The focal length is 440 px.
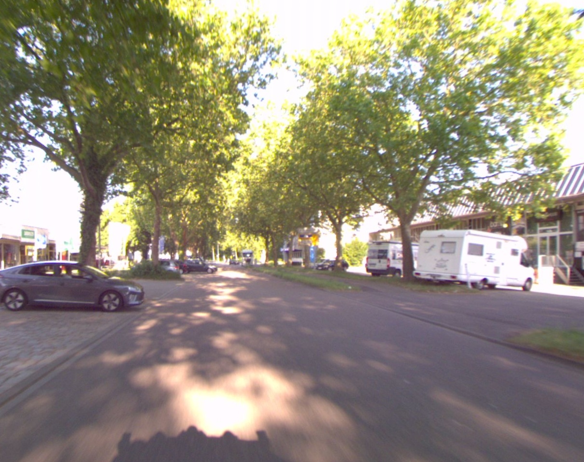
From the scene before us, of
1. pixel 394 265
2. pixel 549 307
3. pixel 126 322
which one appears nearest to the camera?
pixel 126 322

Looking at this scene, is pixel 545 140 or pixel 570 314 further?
pixel 545 140

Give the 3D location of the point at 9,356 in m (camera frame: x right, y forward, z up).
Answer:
(-4.81, 6.59, -2.11)

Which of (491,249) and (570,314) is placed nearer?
(570,314)

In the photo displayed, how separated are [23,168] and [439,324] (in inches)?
643

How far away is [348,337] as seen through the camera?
29.2ft

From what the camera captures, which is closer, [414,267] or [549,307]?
[549,307]

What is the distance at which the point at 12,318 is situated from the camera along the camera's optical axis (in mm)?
10602

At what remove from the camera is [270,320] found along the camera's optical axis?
1084 cm

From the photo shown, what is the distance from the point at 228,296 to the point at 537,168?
16.8m

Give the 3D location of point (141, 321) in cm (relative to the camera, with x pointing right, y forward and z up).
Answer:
(-407, 1098, -240)

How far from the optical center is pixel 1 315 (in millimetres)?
10888

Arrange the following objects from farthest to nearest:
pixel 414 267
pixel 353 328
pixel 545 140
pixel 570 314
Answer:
pixel 414 267 → pixel 545 140 → pixel 570 314 → pixel 353 328

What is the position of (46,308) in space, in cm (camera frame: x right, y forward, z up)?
(-707, 1135, -218)

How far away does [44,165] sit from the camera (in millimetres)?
19551

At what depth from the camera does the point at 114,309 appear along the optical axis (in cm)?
1313

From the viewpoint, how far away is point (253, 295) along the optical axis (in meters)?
18.0

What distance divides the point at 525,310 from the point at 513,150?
37.5 feet

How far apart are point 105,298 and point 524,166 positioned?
21969 mm

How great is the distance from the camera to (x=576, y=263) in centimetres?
3403

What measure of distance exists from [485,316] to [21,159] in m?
17.2

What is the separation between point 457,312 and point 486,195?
1570 cm

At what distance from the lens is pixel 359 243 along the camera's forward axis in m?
70.9
